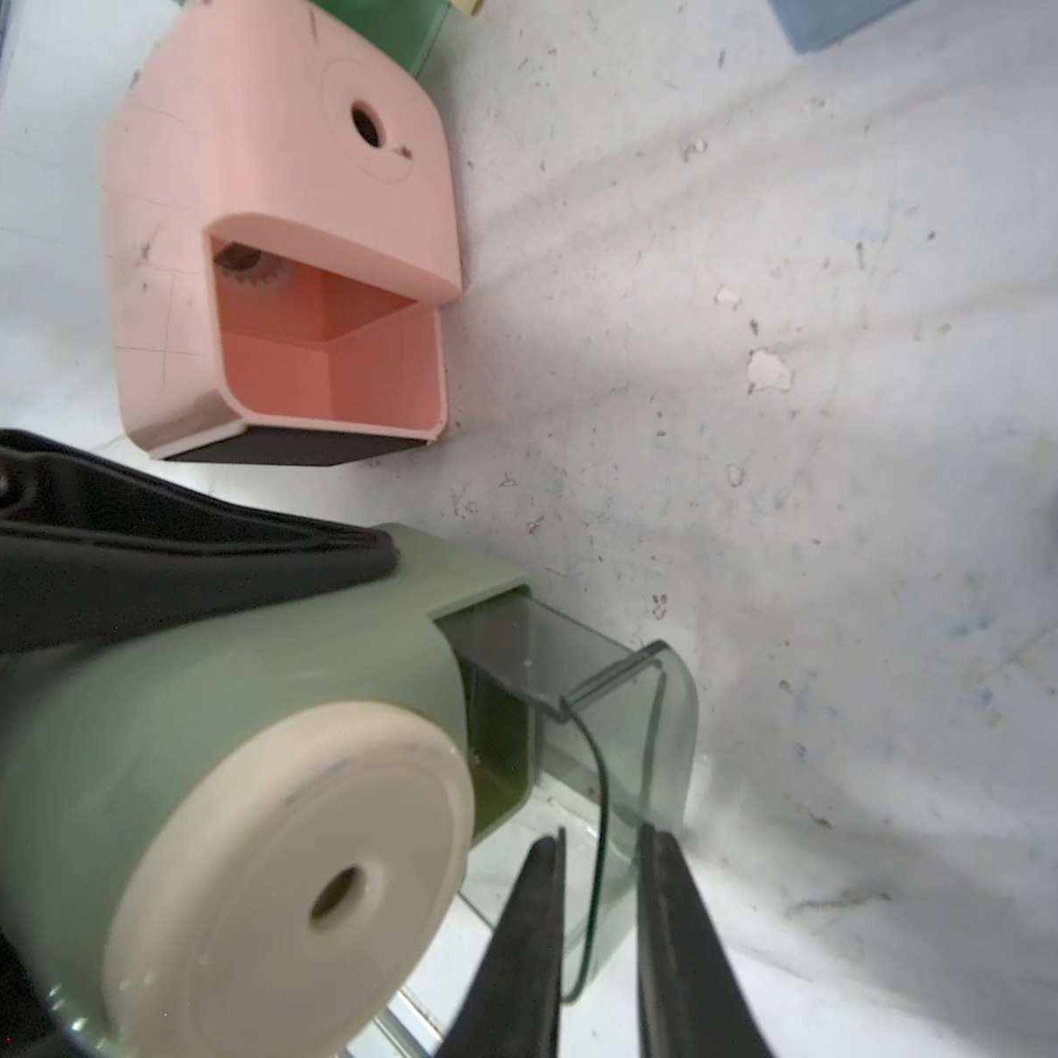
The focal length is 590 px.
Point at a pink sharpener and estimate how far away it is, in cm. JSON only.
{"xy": [275, 152], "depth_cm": 10.6}
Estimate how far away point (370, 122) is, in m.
0.126
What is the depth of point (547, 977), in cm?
6.6
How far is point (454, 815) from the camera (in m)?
0.099
